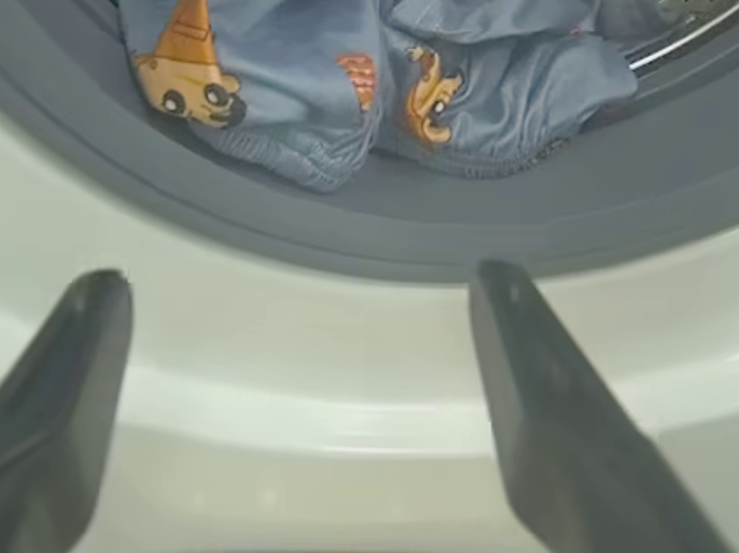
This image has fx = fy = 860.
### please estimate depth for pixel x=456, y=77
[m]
Around 0.278 meters.

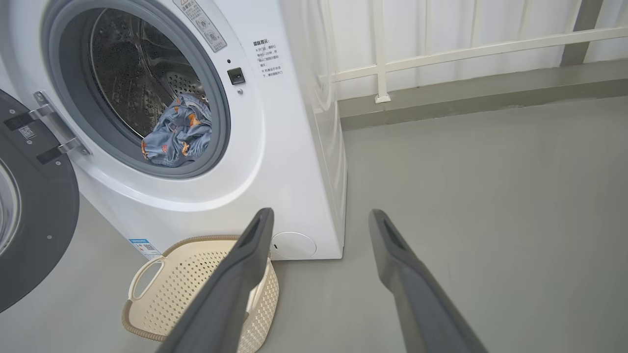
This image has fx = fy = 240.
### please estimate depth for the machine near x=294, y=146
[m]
Around 0.386 meters.

